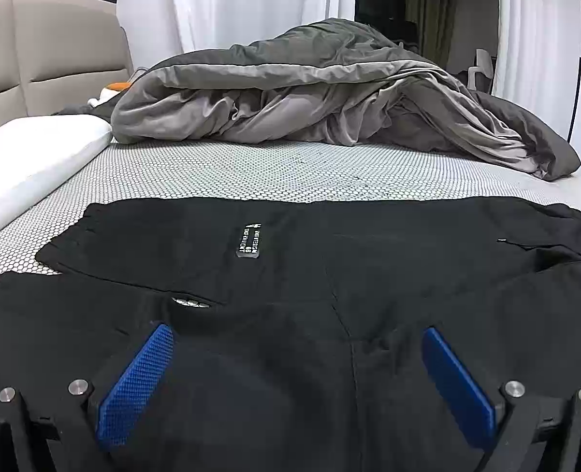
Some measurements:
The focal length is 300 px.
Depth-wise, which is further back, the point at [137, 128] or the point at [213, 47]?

The point at [213, 47]

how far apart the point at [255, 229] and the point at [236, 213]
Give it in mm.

About 51 mm

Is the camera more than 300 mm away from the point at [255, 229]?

Yes

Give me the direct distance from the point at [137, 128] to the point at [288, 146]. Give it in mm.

About 412 mm

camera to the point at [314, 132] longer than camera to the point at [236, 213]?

Yes

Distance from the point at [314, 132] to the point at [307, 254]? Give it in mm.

About 544 mm

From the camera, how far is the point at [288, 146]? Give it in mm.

About 752 mm

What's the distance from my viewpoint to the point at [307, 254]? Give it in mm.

About 327 mm

